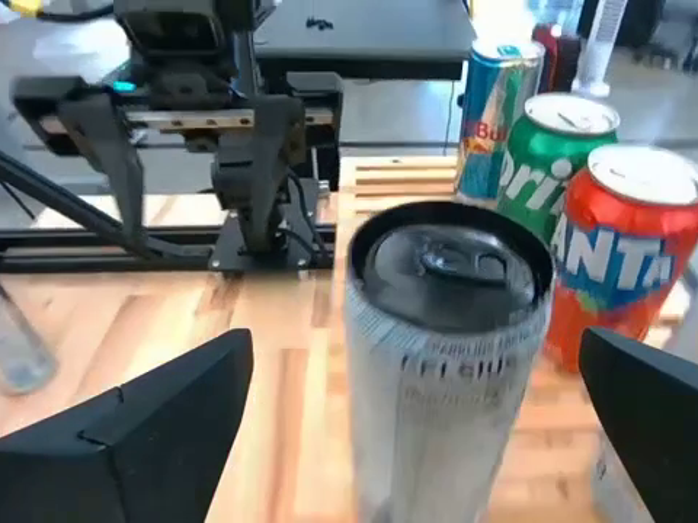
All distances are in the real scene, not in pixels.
Question: Let me check the distance from pixel x=138, y=320 to pixel x=607, y=288. Reply in plain English.
Answer: Roughly 19.5 inches.

Question: Let me check the distance from pixel x=208, y=209 to pixel x=623, y=241. Reply in plain English.
Answer: Roughly 24.2 inches.

Question: Let me check the distance from pixel x=447, y=112 to pixel x=563, y=284. Reply in plain English.
Answer: Roughly 113.9 inches.

Question: Which is closer to the camera if you compare pixel x=563, y=284 and pixel x=138, y=320? Reply in plain English.
Answer: Pixel x=563, y=284 is closer.

Question: Find the distance between pixel x=607, y=288 and the camera. Reply in plain English.
Answer: 8.8 inches.

Question: How far from the camera would you say pixel x=208, y=209 is? Reply in plain English.
Answer: 28.3 inches or so.

